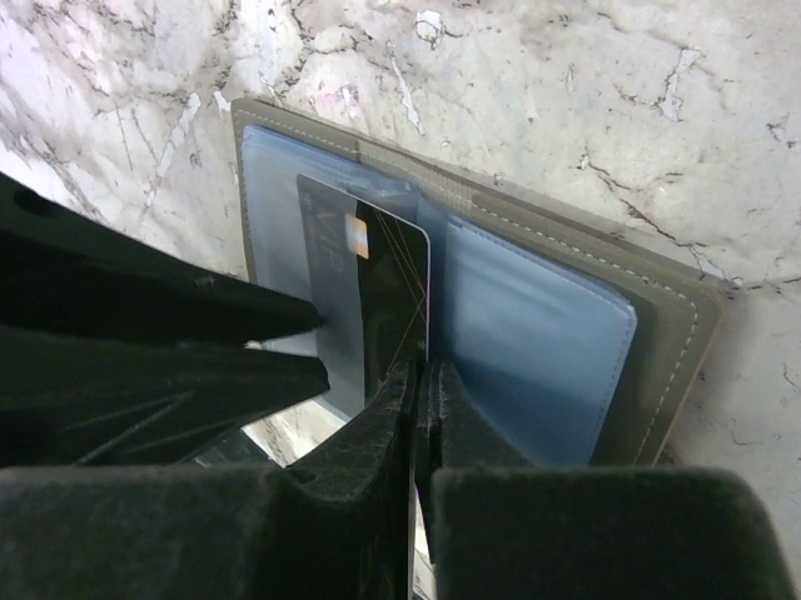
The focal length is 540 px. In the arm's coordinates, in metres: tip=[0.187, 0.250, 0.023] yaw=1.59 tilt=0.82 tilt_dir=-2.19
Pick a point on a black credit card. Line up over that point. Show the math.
Black credit card: at (367, 249)
Where the gripper would land: (455, 352)
Error right in the image: about -0.024 m
Error up in the image: about 0.028 m
Image right, in the arm's axes = (cos(yaw), sin(yaw)) = (cos(1.59), sin(1.59)) = (-0.019, 1.000)
Image up, in the arm's axes = (-sin(yaw), cos(yaw)) = (-1.000, -0.019)
Move = error right * image right + error up * image up = -0.024 * (-0.019, 1.000) + 0.028 * (-1.000, -0.019) = (-0.028, -0.025) m
Goal = tip + move = (0.187, 0.250) + (-0.028, -0.025) = (0.159, 0.225) m
Distance to move = sqrt((-0.028)^2 + (-0.025)^2) = 0.038 m
Lined up before the move (within 0.02 m)? 0.038 >= 0.02, so no
